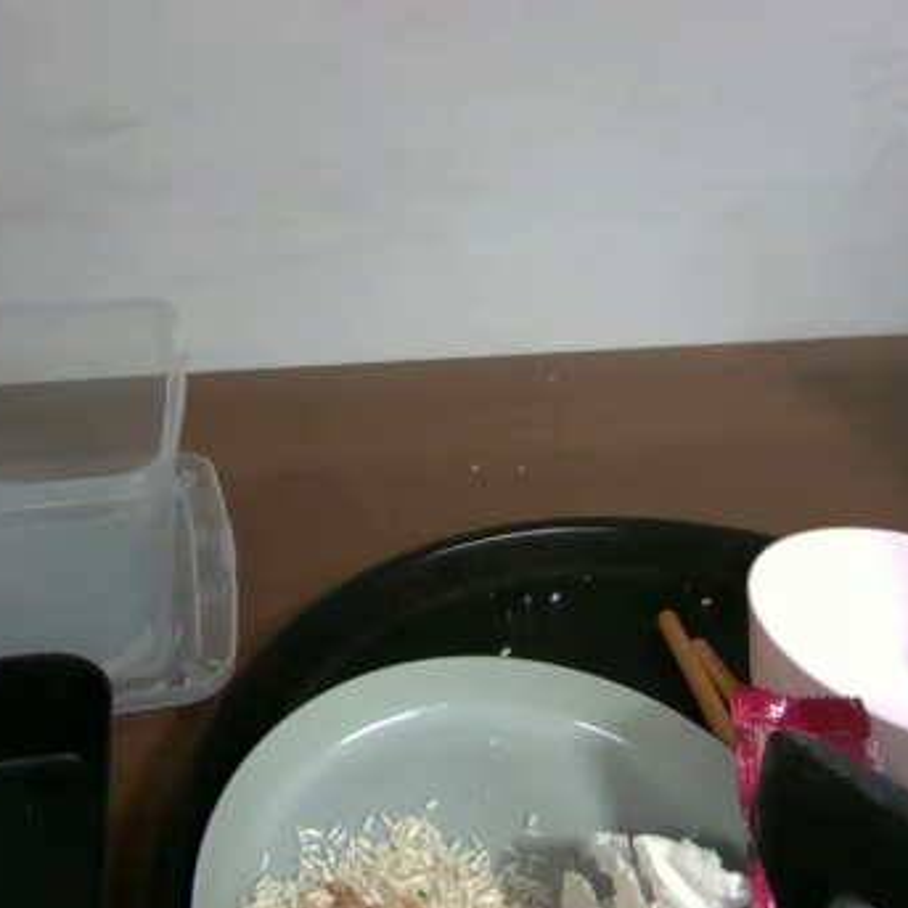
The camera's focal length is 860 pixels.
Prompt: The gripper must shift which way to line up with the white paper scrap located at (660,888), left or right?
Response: Aligning the TCP with the white paper scrap located at (660,888) requires a shift to the right.

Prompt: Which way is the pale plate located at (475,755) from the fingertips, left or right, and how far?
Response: The off-center distance of the pale plate located at (475,755) from the gripper centerline is 47 millimeters right.

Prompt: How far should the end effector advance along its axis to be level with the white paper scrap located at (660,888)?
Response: Along the gripper's pointing direction, the white paper scrap located at (660,888) lies ahead of the fingertips by 92 millimeters.

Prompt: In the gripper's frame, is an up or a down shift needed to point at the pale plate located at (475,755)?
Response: In the gripper's frame, the vertical direction toward the pale plate located at (475,755) is down.

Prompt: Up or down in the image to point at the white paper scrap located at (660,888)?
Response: For the jaws to point directly at the white paper scrap located at (660,888), the camera frame direction is down.

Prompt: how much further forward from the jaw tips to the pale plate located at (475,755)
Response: Along the tool axis, the pale plate located at (475,755) sits beyond the tool tip by 163 millimeters.

